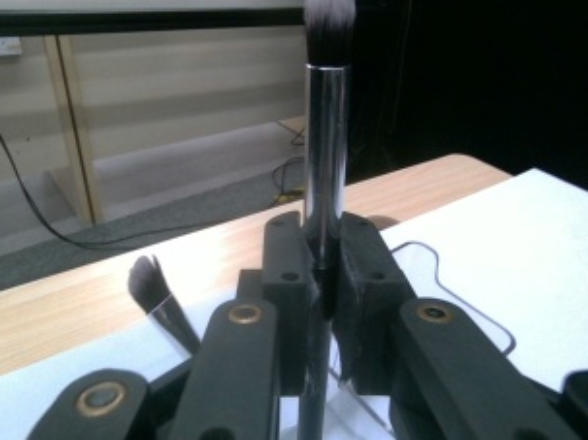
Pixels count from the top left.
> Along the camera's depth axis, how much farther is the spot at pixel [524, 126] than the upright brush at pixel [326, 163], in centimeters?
96.9
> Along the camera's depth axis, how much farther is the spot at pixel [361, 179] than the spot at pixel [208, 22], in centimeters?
65.0
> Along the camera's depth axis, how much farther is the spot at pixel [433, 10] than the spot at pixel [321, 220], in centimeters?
109.5
